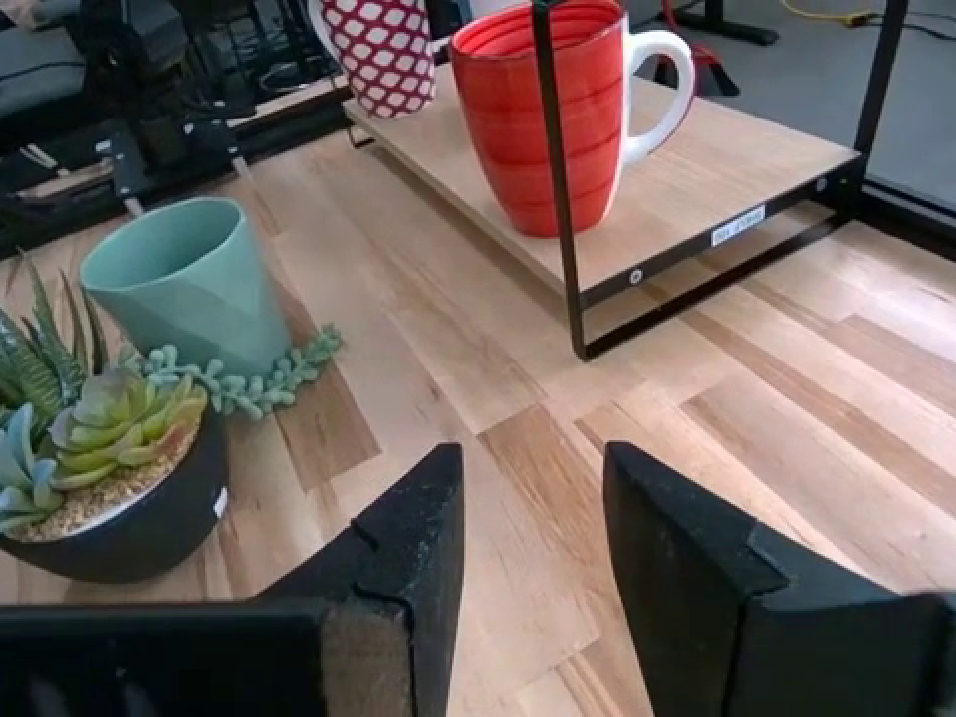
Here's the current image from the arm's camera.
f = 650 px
From this view, does the teal mug at pixel x=176, y=277 appear narrower than 0.1 m? (yes/no)
=> yes
The teal mug at pixel x=176, y=277 stays where it is. Does the red mug at pixel x=600, y=52 need to be moved left or right to reach it?
=> left
To put the red mug at pixel x=600, y=52 at the teal mug at pixel x=176, y=277, which way in the frame must it move? Answer with up or down.
=> down
